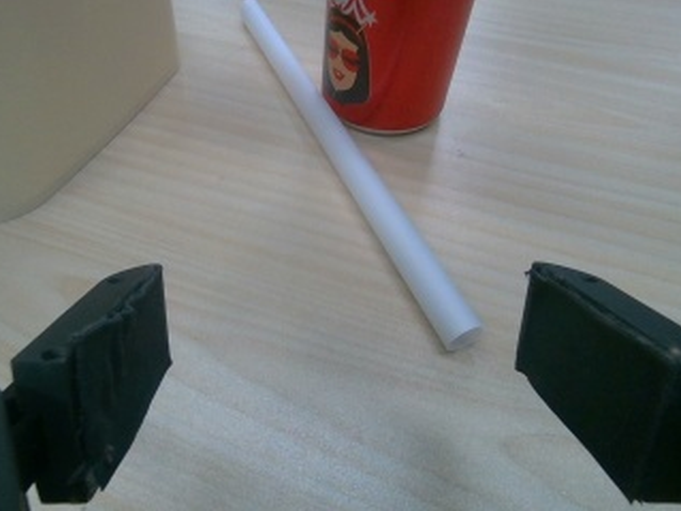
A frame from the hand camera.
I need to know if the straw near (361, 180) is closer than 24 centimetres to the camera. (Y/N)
Y.
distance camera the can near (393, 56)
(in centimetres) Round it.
18
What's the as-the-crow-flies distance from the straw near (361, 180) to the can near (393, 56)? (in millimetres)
49
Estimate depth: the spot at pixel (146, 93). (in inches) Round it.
8
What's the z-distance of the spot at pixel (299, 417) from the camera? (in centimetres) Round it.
13
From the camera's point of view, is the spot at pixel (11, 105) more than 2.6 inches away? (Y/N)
Y.
